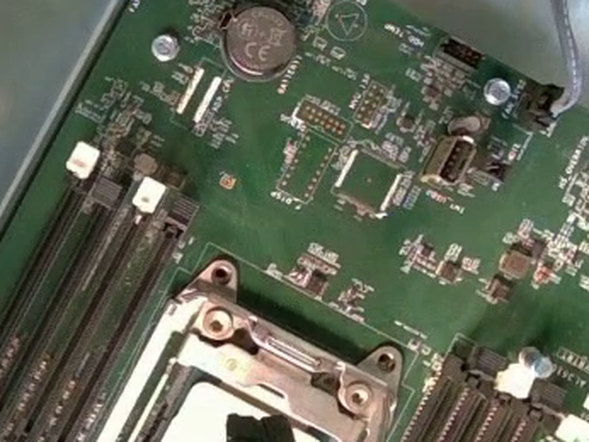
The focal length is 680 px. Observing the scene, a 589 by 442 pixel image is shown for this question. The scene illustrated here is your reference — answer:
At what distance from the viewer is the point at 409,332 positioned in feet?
0.687

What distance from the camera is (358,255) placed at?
0.206 m

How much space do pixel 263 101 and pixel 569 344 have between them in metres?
0.118

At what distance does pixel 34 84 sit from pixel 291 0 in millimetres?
82

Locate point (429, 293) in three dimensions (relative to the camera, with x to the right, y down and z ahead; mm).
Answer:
(40, 21, 210)

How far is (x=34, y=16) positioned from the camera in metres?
0.136

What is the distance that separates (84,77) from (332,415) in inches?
4.85

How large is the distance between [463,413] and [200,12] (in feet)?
0.466

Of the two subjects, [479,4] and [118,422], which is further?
[479,4]

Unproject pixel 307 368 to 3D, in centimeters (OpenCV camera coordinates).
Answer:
(0.3, 4.2, 19.9)

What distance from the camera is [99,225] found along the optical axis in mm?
190

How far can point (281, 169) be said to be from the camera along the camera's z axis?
0.202 m

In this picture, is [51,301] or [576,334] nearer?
[51,301]

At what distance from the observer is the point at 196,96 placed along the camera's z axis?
197mm

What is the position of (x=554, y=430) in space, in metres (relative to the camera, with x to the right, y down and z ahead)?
(0.072, 0.059, 0.201)

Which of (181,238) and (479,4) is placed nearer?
(181,238)

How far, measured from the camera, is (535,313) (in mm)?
214

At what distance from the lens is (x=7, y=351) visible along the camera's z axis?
0.193 m

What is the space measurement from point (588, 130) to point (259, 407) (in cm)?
12.9

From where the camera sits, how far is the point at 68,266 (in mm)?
190

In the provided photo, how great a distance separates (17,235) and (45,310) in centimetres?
2.4
